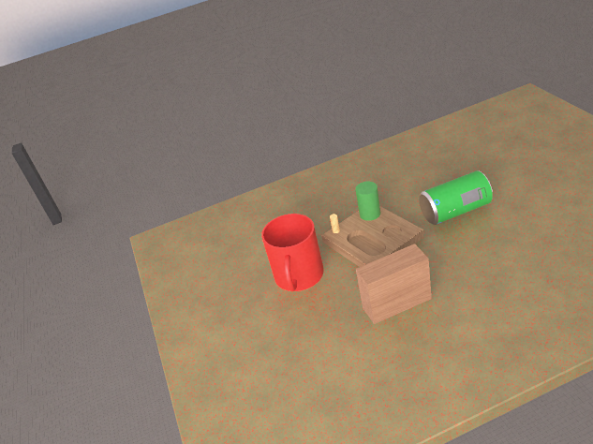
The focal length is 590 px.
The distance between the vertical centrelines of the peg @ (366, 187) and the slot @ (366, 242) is 83 millimetres.
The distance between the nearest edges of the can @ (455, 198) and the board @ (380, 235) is 27 millimetres.
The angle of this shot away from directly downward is 52 degrees.
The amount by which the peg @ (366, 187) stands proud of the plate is 63 millimetres.
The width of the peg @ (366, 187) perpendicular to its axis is 41 millimetres.
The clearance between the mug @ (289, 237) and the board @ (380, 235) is 38 millimetres.
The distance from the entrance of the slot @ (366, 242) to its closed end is 12 millimetres.
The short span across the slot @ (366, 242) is 40 millimetres.
